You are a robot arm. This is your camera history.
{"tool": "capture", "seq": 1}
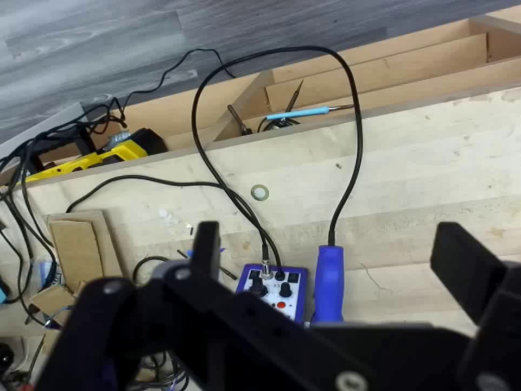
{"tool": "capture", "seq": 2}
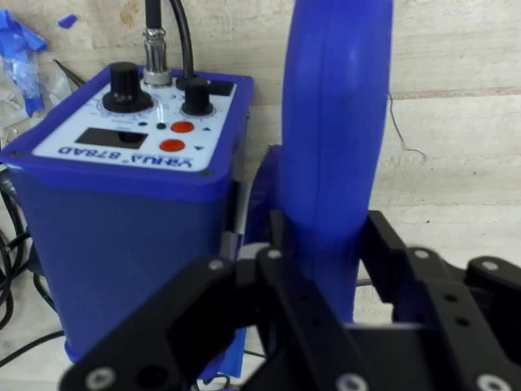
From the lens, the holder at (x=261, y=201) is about 203 millimetres away.
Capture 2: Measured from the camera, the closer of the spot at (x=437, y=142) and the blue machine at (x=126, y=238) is the blue machine at (x=126, y=238).
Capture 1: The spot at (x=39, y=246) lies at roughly 699 millimetres from the camera.
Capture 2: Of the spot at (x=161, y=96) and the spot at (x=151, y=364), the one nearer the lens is the spot at (x=151, y=364).
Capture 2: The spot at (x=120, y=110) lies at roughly 213 millimetres from the camera.
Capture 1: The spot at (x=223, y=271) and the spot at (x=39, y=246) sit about 337 millimetres from each other.
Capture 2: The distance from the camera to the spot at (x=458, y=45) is 254 millimetres.
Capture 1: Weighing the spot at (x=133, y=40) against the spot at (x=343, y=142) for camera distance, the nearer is the spot at (x=343, y=142).
